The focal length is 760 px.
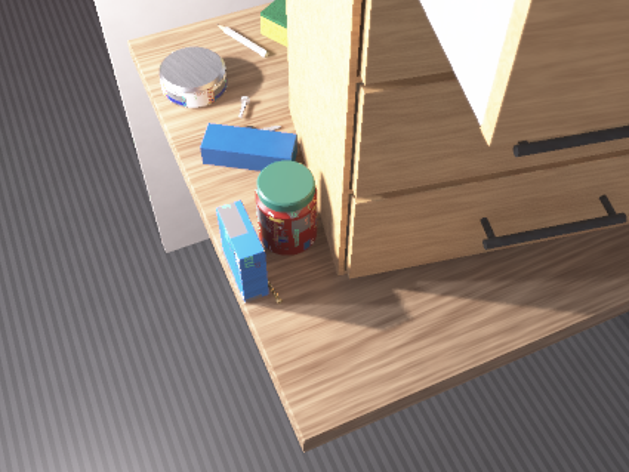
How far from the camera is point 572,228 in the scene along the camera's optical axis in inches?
30.29

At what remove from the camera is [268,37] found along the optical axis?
3.452ft

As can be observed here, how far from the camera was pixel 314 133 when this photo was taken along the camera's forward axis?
2.648 ft

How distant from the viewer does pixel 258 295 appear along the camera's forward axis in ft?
2.644

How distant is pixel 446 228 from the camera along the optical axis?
2.554 feet

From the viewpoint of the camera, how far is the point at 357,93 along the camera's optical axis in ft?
2.056

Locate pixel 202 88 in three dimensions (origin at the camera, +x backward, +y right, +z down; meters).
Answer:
(-0.947, -0.141, -0.186)

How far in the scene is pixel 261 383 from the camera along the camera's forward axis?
163.3 cm

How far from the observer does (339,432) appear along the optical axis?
743mm

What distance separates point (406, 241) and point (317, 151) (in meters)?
0.136

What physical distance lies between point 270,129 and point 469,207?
305mm

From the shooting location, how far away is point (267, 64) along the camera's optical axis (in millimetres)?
1021

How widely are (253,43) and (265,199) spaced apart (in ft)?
1.138

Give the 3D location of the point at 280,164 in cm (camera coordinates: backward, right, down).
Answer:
(-79.5, -3.6, -7.5)

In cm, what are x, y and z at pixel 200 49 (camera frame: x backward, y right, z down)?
(-98.6, -14.9, -24.4)
